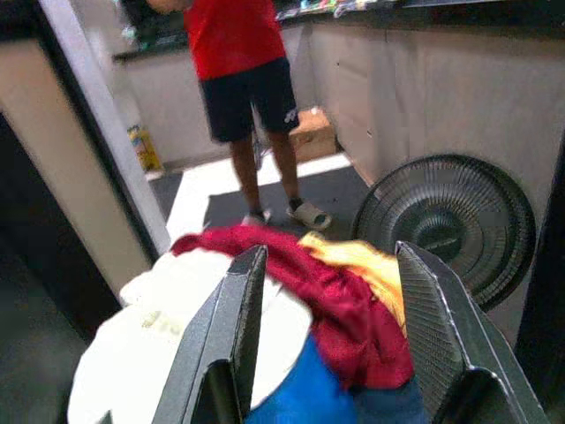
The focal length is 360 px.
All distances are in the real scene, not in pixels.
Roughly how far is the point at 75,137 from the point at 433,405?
1.121m

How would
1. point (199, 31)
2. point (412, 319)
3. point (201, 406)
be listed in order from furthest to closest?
point (199, 31) > point (412, 319) > point (201, 406)

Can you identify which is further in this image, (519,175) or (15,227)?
(519,175)

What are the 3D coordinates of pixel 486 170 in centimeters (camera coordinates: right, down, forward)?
(37.3, -8.0, 66.5)

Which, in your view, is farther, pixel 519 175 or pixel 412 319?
pixel 519 175

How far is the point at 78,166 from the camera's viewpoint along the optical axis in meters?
0.971

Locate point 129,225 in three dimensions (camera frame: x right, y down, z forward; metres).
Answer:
(-0.508, 0.040, 1.171)

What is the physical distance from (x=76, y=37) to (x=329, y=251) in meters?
1.045

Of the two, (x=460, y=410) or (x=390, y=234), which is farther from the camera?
(x=390, y=234)

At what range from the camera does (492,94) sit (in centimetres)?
76.2

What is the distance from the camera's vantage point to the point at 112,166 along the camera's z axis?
111.2 cm

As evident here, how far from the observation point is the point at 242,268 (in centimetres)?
9.3

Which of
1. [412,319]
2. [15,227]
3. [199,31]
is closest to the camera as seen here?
[412,319]

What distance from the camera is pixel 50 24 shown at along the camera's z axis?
944 mm

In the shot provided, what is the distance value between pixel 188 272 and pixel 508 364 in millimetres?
376

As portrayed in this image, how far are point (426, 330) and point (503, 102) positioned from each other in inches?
31.90

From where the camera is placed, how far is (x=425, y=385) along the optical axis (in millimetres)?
82

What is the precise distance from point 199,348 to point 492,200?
0.733 m

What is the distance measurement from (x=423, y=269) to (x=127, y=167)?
125.6 centimetres

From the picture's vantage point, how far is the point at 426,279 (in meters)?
0.087

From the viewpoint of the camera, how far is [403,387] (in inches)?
14.05

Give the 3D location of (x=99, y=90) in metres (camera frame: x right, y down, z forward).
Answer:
(-0.579, -0.382, 1.115)

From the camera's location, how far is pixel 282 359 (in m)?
0.308
